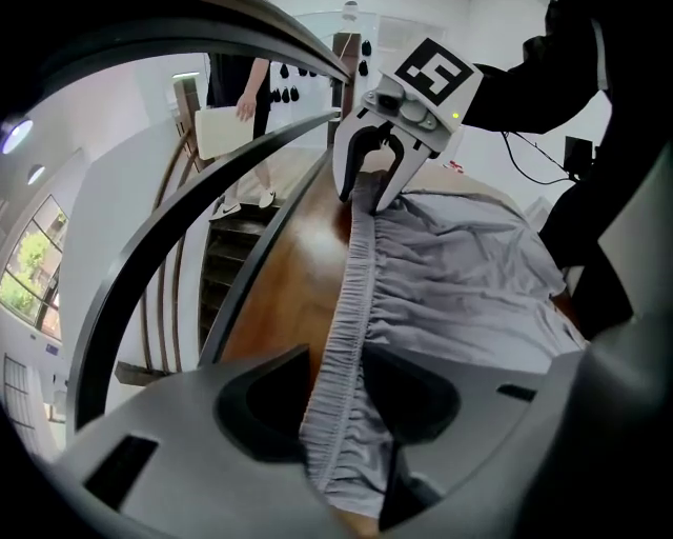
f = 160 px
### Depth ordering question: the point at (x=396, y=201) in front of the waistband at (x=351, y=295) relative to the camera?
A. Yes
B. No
B. No

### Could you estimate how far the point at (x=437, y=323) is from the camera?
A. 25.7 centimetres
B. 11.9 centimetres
B. 11.9 centimetres

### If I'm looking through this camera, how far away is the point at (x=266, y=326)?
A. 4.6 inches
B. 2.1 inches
A. 4.6 inches

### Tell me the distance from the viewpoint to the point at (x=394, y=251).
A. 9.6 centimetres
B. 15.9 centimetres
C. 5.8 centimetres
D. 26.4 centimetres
B. 15.9 centimetres

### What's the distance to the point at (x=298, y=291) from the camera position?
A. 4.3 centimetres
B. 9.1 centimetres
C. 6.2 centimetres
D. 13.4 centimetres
D. 13.4 centimetres

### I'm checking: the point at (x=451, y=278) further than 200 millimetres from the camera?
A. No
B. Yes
A. No

